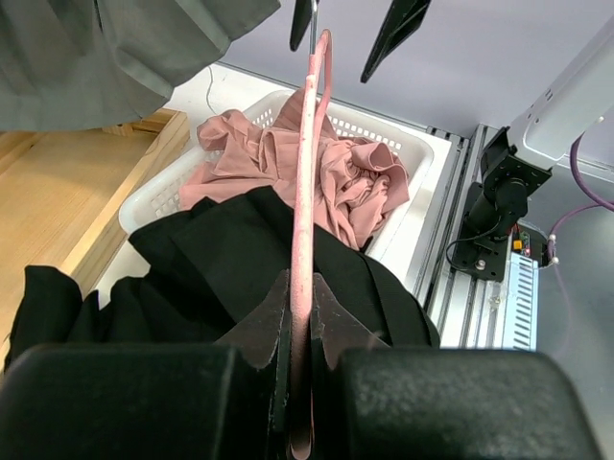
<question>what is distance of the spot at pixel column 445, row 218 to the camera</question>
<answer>Around 600 millimetres</answer>
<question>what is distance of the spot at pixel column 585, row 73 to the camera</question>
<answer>Around 356 millimetres</answer>
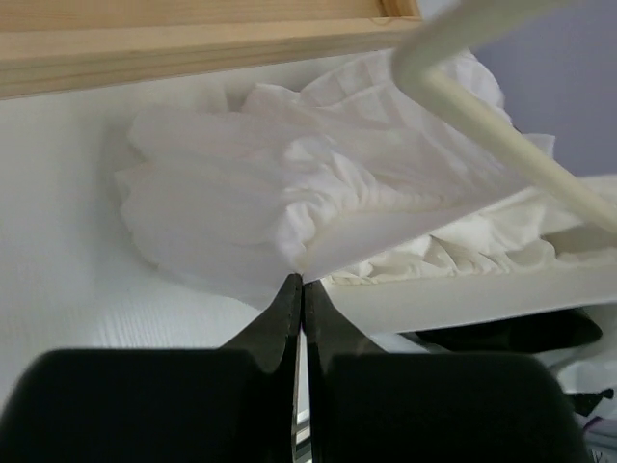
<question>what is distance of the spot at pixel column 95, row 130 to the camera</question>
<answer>Around 279 millimetres</answer>
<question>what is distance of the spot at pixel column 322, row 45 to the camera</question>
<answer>Around 412 millimetres</answer>
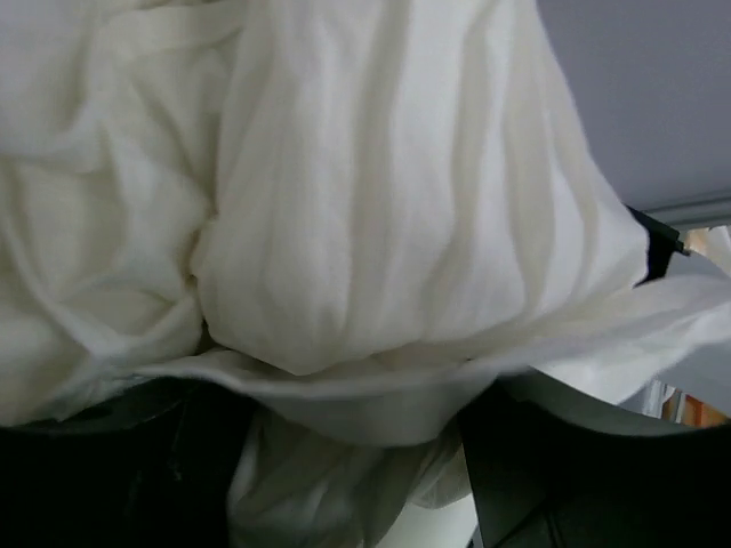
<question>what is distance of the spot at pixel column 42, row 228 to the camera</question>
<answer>Around 92 millimetres</answer>
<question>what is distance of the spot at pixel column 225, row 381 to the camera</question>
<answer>Around 97 millimetres</answer>
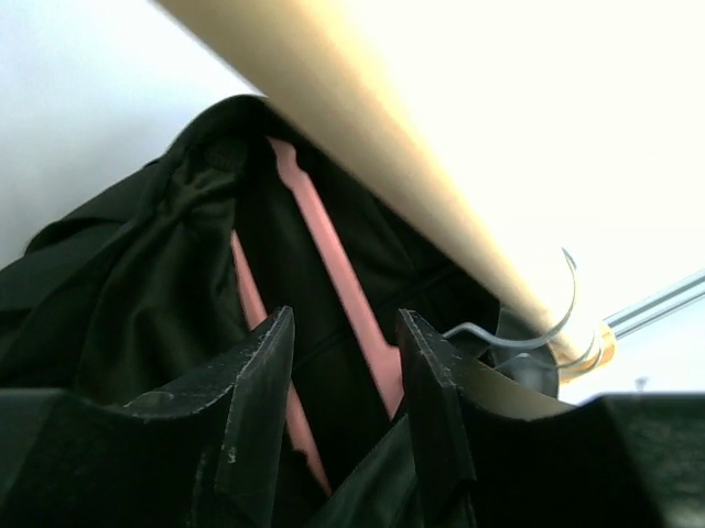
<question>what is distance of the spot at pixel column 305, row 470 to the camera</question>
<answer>Around 194 millimetres</answer>
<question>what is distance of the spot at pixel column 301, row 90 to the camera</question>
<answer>Around 82 millimetres</answer>
